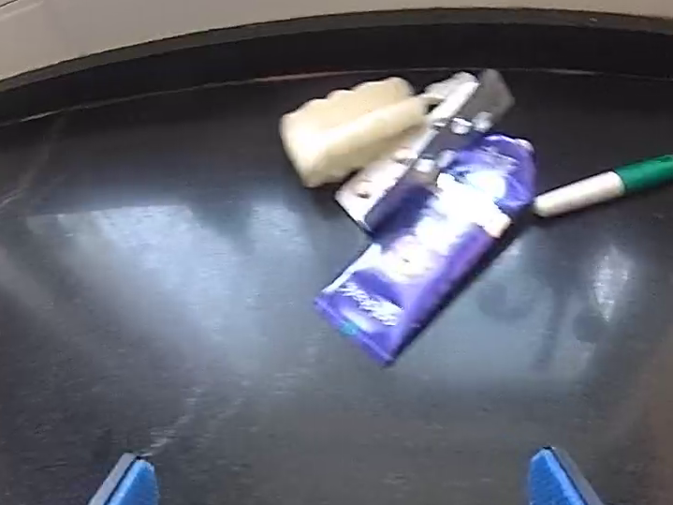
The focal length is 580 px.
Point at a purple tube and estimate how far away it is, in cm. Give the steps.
Pixel: (433, 241)
Edges: (400, 207), (471, 268)
Span in pixels = sqrt((471 - 400)^2 + (268 - 207)^2) = 94 px
Actual span ≈ 4.9 cm
Depth = focal length * actual span / span in pixels = 580 * 4.9 / 94 = 30.2 cm
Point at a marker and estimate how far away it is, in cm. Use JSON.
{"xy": [651, 172], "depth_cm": 28.7}
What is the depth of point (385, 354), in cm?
28.0
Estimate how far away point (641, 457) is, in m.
0.234
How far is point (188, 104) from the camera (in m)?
0.405
